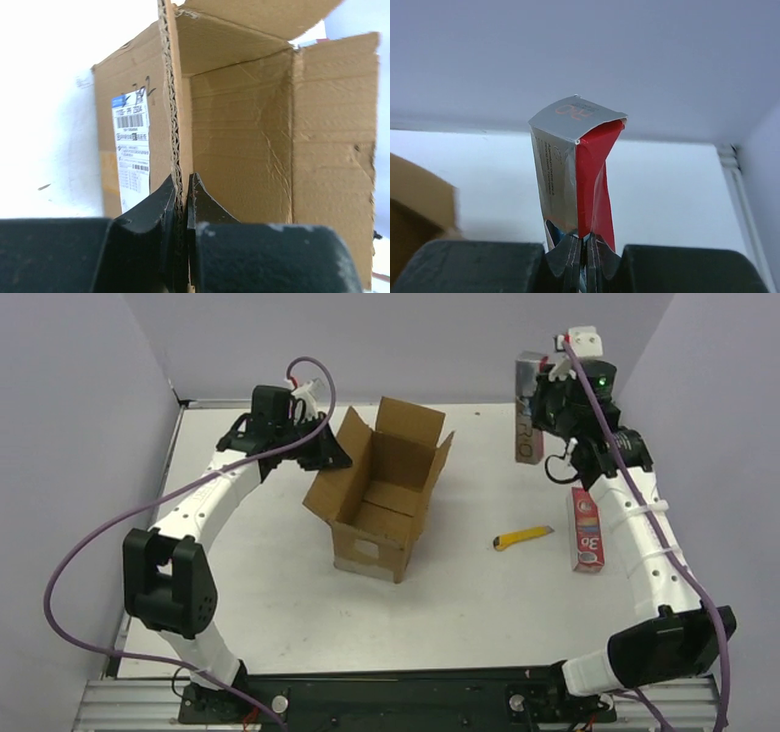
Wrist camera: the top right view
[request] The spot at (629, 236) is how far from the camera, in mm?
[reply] Roughly 447 millimetres from the viewpoint.
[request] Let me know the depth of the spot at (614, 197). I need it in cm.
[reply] Approximately 47.5 centimetres.
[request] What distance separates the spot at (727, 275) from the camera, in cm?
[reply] Roughly 3.5 centimetres.
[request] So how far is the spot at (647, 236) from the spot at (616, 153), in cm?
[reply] It comes to 17.2 centimetres.
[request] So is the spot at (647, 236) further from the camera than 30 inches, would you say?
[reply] Nope
